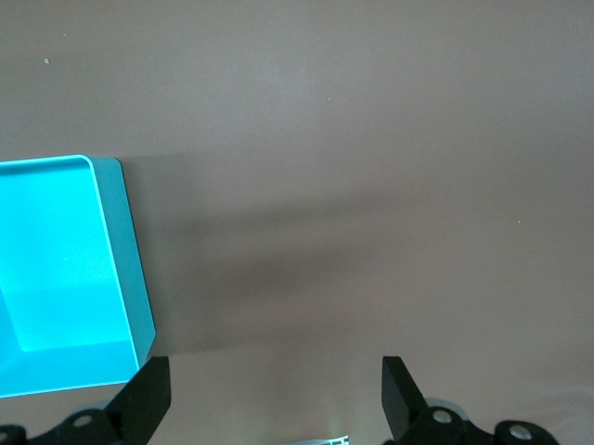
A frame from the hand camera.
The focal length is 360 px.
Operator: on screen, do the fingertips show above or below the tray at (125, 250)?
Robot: Below.
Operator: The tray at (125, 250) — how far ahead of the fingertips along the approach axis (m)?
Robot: Approx. 0.349 meters.
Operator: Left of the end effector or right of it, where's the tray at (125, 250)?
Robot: Left.
